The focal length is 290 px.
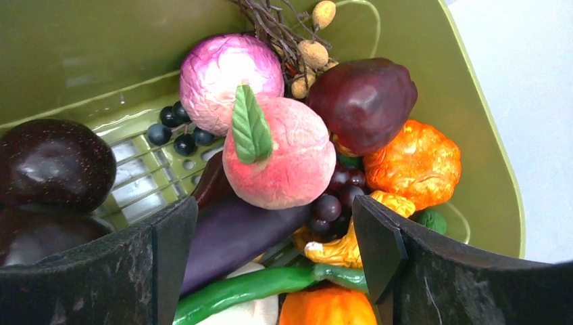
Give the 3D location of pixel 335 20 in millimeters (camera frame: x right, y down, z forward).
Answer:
(40, -123, 250)

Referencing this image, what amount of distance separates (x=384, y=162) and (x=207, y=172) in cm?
14.8

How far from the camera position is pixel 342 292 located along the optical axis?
0.20m

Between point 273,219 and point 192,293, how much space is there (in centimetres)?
7.1

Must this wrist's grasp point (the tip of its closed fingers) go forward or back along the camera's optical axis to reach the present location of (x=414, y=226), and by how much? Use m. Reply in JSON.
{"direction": "back", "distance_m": 0.048}

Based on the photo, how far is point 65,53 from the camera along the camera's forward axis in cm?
13.9

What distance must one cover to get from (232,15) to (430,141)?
0.18 metres

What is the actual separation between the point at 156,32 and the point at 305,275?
0.18m

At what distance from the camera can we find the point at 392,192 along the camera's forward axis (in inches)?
9.36

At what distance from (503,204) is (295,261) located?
7.09 inches

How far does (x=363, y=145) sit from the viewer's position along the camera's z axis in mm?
210

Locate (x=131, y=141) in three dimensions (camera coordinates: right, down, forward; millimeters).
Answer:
(-129, -19, 238)

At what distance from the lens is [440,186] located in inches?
9.07

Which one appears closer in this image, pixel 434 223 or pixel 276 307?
pixel 276 307

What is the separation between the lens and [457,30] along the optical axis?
22.0 cm

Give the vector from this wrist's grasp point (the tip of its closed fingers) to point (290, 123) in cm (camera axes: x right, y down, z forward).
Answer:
(0.8, -4.2, 1.9)

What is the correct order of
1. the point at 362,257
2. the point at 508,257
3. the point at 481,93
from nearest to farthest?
the point at 508,257 < the point at 362,257 < the point at 481,93

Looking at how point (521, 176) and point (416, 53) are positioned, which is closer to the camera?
point (416, 53)

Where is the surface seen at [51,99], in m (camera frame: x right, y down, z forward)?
(-0.140, -0.038, 0.170)

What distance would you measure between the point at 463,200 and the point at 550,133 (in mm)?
119

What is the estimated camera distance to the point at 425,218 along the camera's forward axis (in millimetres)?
270

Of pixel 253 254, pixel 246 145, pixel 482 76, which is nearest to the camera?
pixel 246 145

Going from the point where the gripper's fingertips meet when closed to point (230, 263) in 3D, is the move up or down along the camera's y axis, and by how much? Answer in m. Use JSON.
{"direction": "down", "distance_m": 0.047}

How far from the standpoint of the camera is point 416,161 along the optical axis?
23.6 cm

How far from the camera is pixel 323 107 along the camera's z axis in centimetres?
20.7

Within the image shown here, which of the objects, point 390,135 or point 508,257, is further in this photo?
point 390,135

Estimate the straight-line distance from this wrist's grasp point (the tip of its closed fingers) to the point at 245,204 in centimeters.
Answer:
6.5
